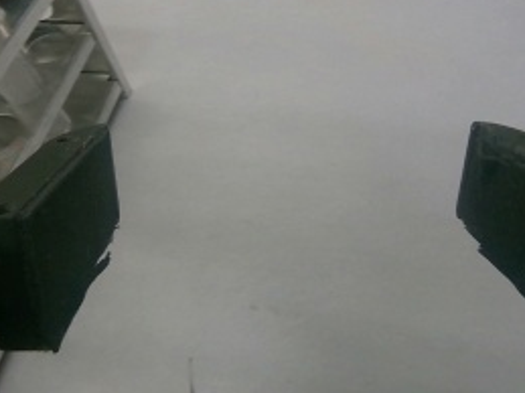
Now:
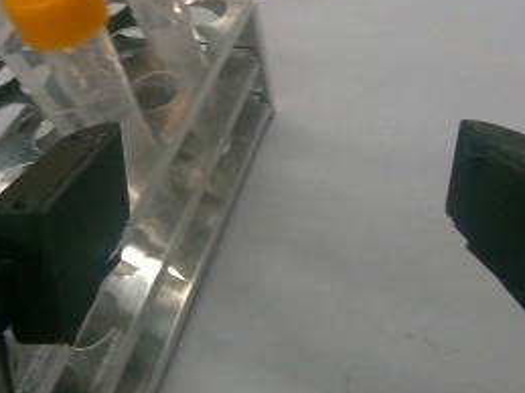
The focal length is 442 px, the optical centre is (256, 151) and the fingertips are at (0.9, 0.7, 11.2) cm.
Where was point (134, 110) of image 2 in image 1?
out of view
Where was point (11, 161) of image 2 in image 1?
out of view
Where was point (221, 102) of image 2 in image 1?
[45, 82]
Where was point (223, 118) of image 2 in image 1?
[47, 100]
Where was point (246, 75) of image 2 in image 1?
[76, 53]
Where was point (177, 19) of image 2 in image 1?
out of view
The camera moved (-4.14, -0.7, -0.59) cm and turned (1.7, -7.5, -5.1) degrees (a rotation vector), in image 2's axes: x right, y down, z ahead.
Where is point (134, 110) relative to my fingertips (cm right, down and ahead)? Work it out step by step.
Match in image 1: out of view, so can't triangulate
Depth by eye ~ 12.9 cm
Right of the camera = (x - centre x) * depth / focal length = (134 - 256) * 12.9 / 442 = -3.6 cm
Down from the camera = (y - centre y) * depth / focal length = (110 - 151) * 12.9 / 442 = -1.2 cm
Offset = (right, down, depth) - fingertips = (-3.6, -1.2, 12.9) - (0.9, 0.7, 11.2) = (-4.5, -1.9, 1.7) cm
Would closing now pinch that exact spot? no
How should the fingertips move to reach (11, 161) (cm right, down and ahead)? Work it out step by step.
Match in image 1: out of view, so can't triangulate
Depth by eye ~ 14.3 cm
Right of the camera = (x - centre x) * depth / focal length = (11 - 256) * 14.3 / 442 = -7.9 cm
Down from the camera = (y - centre y) * depth / focal length = (161 - 151) * 14.3 / 442 = 0.3 cm
Offset = (right, down, depth) - fingertips = (-7.9, 0.3, 14.3) - (0.9, 0.7, 11.2) = (-8.8, -0.4, 3.1) cm
Would closing now pinch that exact spot? no
